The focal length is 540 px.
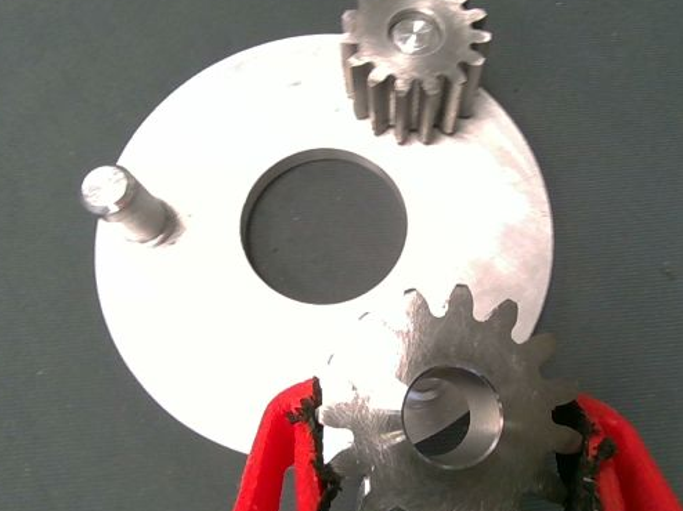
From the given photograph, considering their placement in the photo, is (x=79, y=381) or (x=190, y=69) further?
(x=190, y=69)

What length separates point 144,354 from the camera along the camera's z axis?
0.497 ft

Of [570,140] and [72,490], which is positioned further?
[570,140]

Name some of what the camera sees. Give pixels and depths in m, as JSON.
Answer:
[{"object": "disc", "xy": [213, 334], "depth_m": 0.151}]

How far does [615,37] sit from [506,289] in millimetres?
102

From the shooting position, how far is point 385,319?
0.08 m

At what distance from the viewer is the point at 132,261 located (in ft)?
0.52

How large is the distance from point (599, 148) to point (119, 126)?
0.15m

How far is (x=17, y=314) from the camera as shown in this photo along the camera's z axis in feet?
0.54

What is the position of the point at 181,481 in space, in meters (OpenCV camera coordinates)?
(-0.043, 0.061, 0.146)

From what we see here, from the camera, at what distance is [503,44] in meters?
0.18

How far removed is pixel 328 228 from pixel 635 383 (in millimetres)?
101

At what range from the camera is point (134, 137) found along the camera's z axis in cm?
17.0

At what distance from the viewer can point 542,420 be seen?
3.05 inches

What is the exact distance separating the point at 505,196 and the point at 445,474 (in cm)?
10.2

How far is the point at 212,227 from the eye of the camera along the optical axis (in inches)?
6.31

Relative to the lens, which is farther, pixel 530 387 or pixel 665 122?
pixel 665 122

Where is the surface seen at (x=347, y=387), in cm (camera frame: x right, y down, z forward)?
(0.1, 2.0, 7.9)
